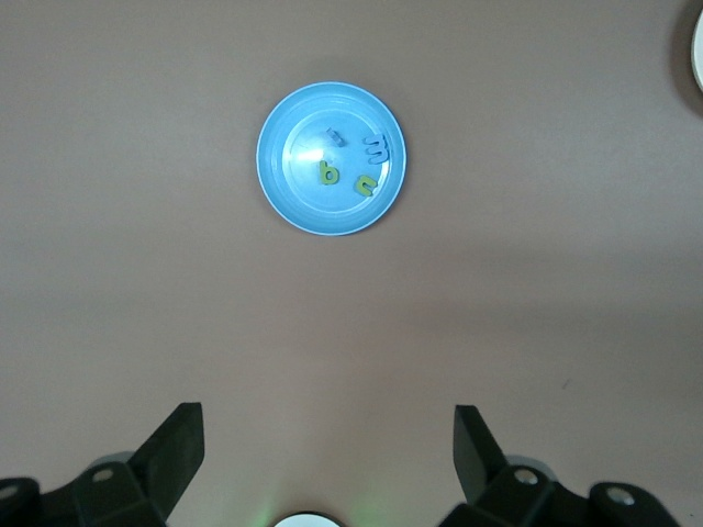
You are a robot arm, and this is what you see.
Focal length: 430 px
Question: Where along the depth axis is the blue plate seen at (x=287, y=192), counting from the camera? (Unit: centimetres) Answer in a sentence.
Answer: I'd estimate 58.8 cm.

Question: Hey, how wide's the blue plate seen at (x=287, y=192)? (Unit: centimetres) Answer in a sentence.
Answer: It measures about 20.0 cm.

